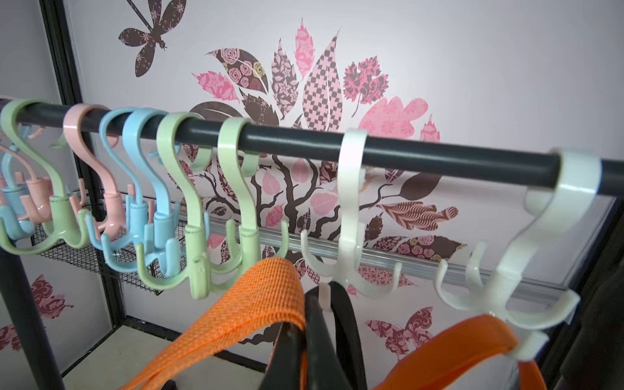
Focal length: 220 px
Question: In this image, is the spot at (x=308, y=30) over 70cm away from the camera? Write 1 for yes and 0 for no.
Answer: 0

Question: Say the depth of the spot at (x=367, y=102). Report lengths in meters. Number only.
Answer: 0.440

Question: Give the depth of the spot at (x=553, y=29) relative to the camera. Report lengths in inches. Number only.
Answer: 13.8

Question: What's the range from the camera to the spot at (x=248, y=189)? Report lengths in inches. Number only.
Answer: 6.6

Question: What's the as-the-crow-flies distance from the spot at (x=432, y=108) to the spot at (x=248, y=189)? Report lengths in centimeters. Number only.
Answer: 40.9

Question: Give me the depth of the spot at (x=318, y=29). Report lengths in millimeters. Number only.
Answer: 421

